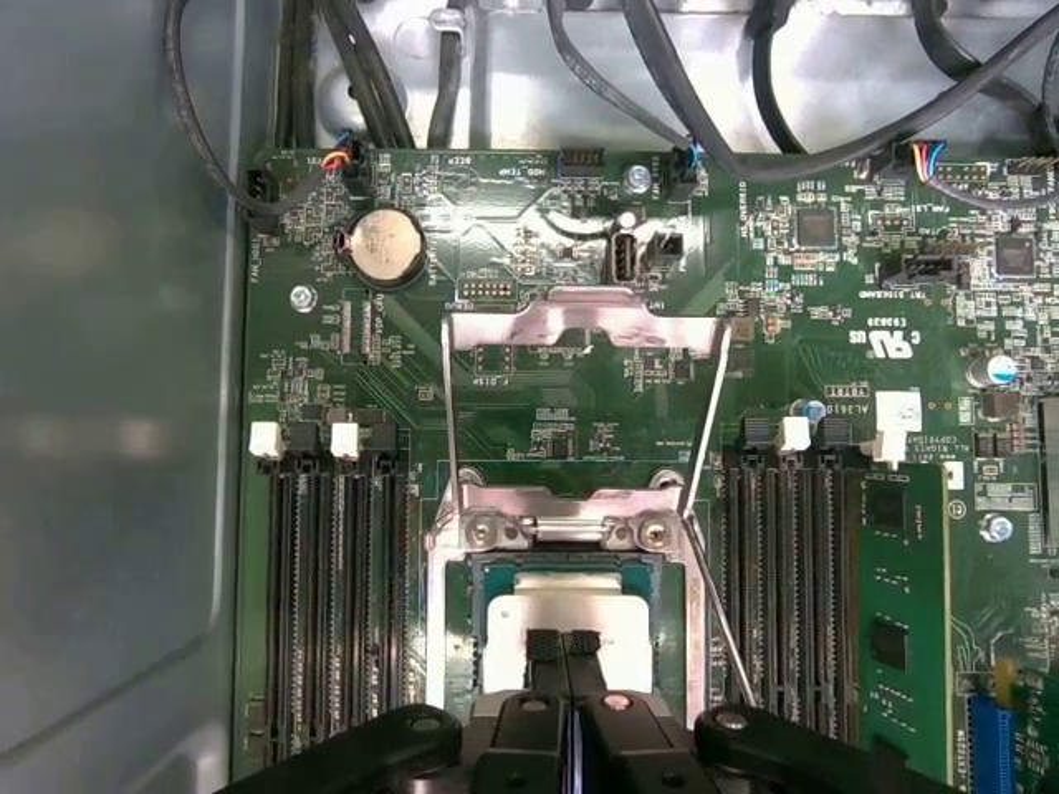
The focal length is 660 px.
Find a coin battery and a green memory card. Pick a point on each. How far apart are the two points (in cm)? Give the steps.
Coin battery: pixel (381, 247), depth ≈ 18.0 cm
Green memory card: pixel (902, 631), depth ≈ 15.8 cm
Gap across the image ≈ 16.4 cm
Depth gap = 18.0 − 15.8 = 2.2 cm
Straight-line distance = √(gap across the image² + depth gap²) = √(16.4² + 2.2²) = 16.5 cm
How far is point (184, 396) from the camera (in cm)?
15.7
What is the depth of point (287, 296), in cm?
18.5
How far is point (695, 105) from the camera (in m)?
0.15
